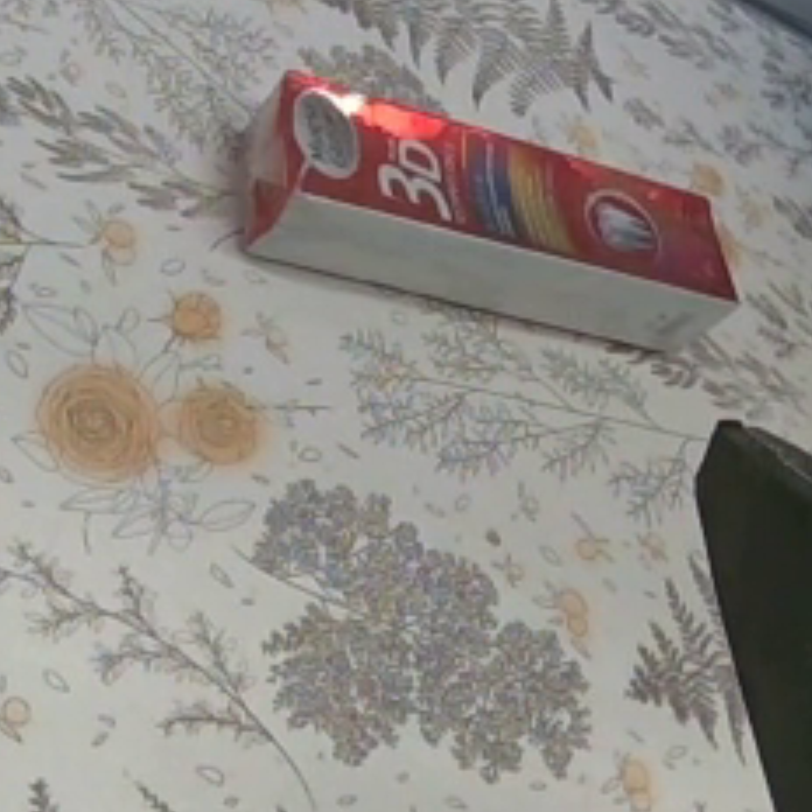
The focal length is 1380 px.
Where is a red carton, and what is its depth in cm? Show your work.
Position in the image: (369, 190)
Edge pixels: (472, 306), (511, 140)
Size in the image = √((511 - 472)² + (306 - 140)²) = 171 px
Actual size ≈ 6.5 cm
Distance = focal length · actual size / size in the image = 1380 · 6.5 / 171 = 52.5 cm
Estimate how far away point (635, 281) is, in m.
0.52
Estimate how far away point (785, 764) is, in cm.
12.4
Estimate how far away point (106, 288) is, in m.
0.45
